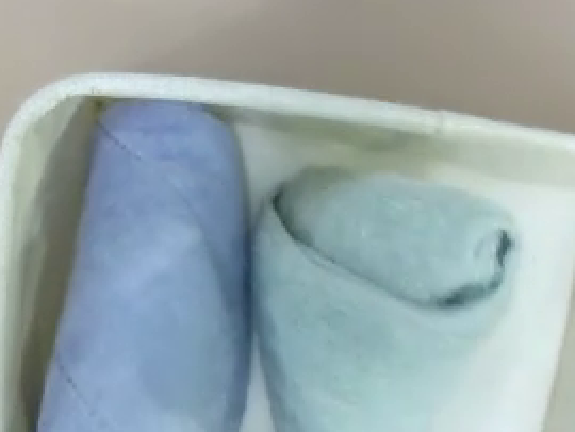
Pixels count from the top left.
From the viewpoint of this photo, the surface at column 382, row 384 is 11.6 in away.
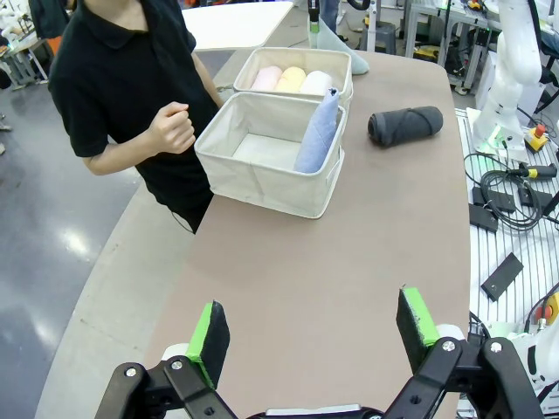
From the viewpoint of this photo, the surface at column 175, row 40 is 26.9 in away.
